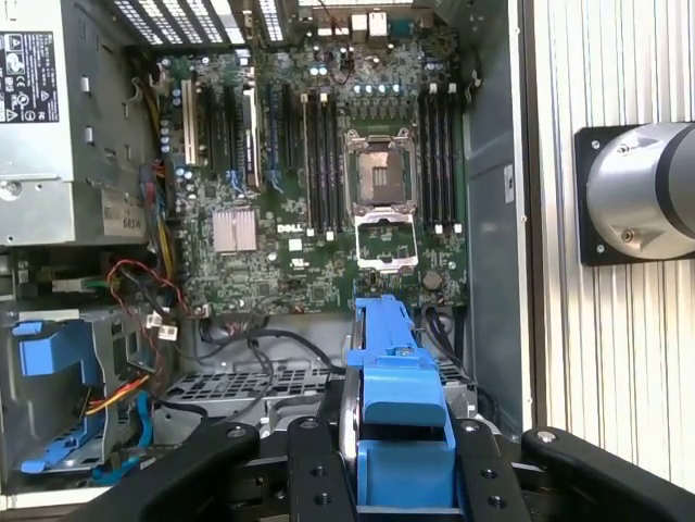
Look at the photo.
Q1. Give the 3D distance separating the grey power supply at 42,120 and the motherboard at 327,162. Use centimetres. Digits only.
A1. 25.1

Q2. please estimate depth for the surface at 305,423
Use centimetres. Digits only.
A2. 11.4

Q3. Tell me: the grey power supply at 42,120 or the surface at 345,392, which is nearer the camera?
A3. surface at 345,392

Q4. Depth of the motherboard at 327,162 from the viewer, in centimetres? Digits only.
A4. 46.0

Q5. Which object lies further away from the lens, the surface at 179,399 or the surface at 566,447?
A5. surface at 179,399

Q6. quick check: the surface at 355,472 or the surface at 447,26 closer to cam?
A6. surface at 355,472

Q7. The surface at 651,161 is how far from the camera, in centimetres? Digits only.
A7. 41.9

